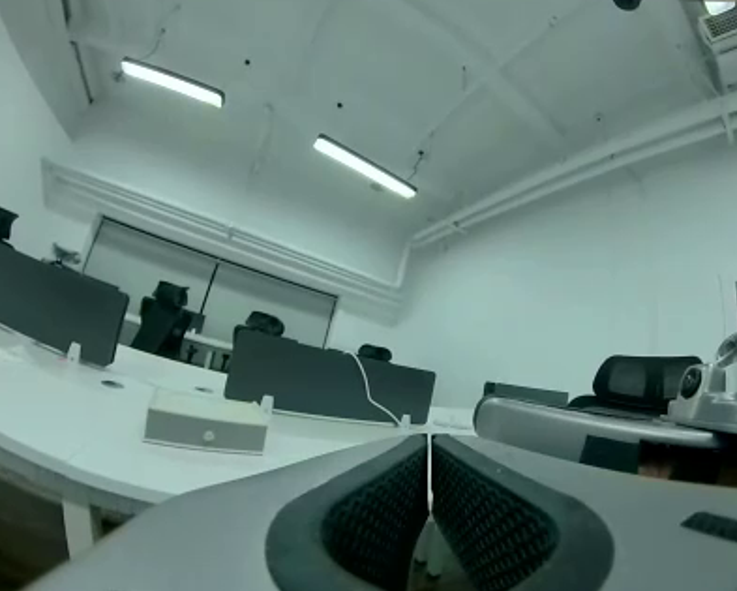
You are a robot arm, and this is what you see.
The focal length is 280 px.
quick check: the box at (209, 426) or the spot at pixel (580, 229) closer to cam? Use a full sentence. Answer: The box at (209, 426) and the spot at pixel (580, 229) differ in depth, and the closer of them is the box at (209, 426).
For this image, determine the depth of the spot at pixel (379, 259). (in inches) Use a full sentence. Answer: The camera sees the spot at pixel (379, 259) at a depth of 173 inches.
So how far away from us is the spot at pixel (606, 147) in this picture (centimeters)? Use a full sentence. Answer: Along the camera's viewing axis, the spot at pixel (606, 147) is 160 centimeters out.
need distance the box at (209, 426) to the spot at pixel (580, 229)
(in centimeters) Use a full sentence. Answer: As the crow flies, the box at (209, 426) to the spot at pixel (580, 229) is 290 centimeters.
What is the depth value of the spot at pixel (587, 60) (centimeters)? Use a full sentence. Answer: The z-distance from the camera to the spot at pixel (587, 60) is 139 centimeters.
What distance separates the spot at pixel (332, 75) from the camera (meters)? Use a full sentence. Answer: In camera coordinates, the spot at pixel (332, 75) has a depth of 2.41 meters.
